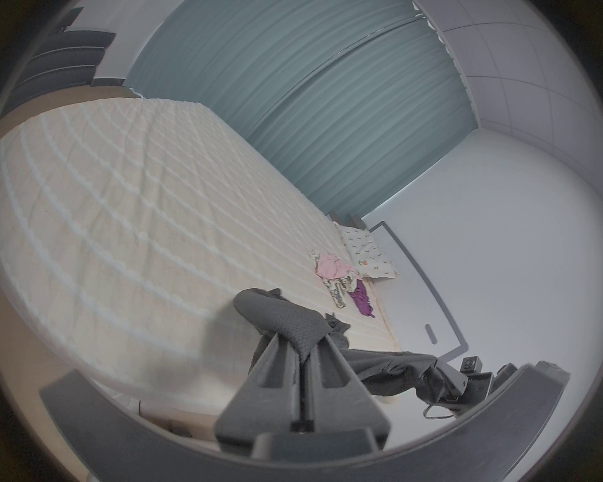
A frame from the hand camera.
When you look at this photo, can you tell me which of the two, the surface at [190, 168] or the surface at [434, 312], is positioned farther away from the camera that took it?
The surface at [434, 312].
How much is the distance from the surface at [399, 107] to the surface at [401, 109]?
Roughly 0.1 ft.
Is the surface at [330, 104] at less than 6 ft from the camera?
Yep.
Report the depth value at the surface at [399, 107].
Roughly 4.0 ft.
